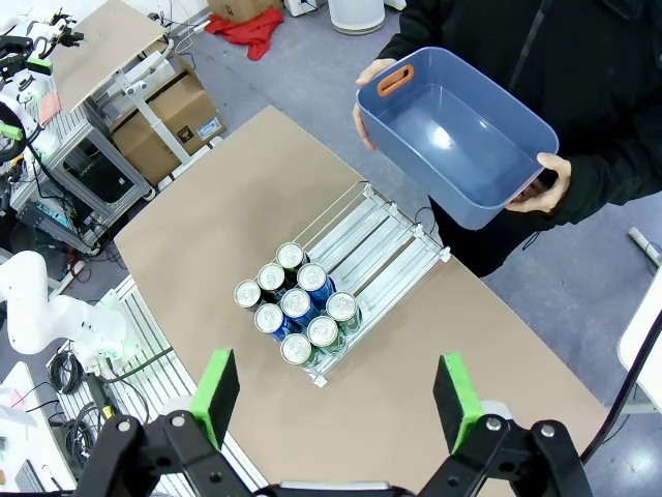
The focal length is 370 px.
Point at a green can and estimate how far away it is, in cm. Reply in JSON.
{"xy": [323, 333], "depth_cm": 60.2}
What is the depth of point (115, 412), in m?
0.857
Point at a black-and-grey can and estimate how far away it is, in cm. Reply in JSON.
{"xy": [249, 299], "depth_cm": 66.3}
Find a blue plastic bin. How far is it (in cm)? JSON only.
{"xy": [451, 128], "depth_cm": 59.8}
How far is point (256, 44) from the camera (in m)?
2.430
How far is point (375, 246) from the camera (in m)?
0.792
